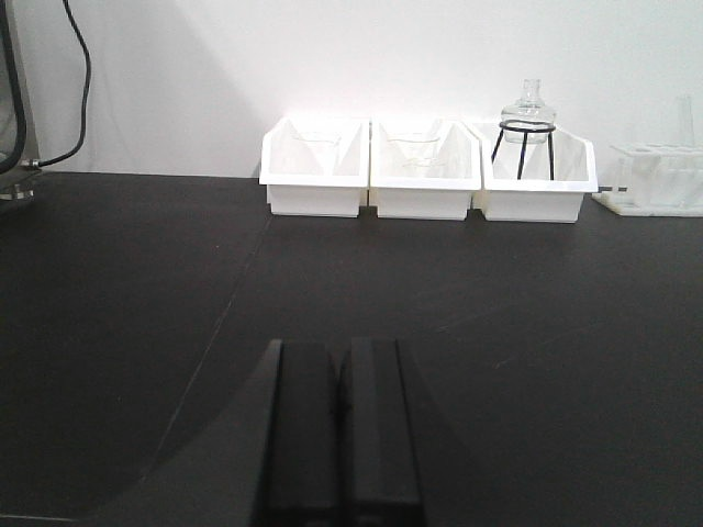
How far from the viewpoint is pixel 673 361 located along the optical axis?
0.464 meters

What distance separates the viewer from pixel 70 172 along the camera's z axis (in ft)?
3.212

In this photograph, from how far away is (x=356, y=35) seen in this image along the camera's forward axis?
88.2 centimetres

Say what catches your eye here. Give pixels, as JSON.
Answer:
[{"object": "wire stand", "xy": [523, 160]}]

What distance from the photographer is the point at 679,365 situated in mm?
458

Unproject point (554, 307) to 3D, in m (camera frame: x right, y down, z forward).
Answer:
(0.213, 0.068, 0.546)

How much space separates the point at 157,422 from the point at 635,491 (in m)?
0.311

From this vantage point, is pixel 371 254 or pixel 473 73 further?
pixel 473 73

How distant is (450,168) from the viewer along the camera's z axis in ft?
2.803

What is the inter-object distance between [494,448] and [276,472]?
324 millimetres

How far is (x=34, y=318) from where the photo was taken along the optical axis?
1.658 ft

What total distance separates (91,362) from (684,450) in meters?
0.441

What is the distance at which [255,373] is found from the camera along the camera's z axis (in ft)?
0.332

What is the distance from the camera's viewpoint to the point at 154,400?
0.403m

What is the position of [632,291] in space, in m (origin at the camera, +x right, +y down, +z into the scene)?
(0.310, 0.055, 0.585)

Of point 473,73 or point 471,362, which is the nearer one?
point 471,362

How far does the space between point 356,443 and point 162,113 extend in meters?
0.950

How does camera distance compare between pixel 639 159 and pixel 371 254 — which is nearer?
pixel 371 254
